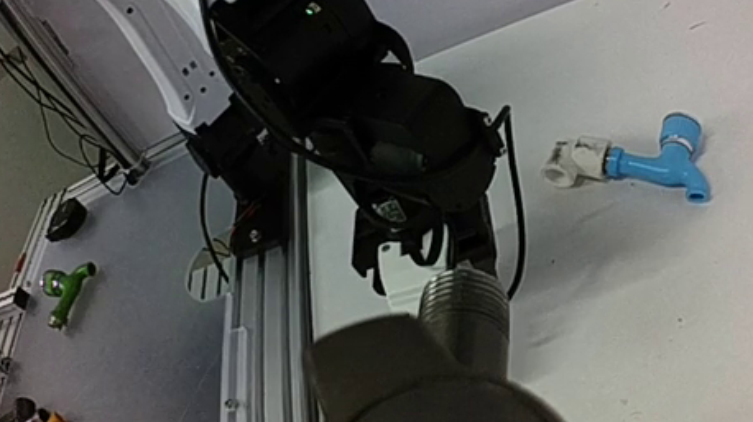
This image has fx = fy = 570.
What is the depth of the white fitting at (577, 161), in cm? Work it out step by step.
True size ≈ 5.3 cm
Opposite edges: (546, 161), (604, 161)
Apparent size = 604 − 546 = 58 px
Depth = focal length × true size ÷ apparent size = 570 × 5.3 ÷ 58 = 52.1 cm
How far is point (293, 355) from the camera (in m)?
0.49
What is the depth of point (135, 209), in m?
0.76
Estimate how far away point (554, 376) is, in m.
0.41
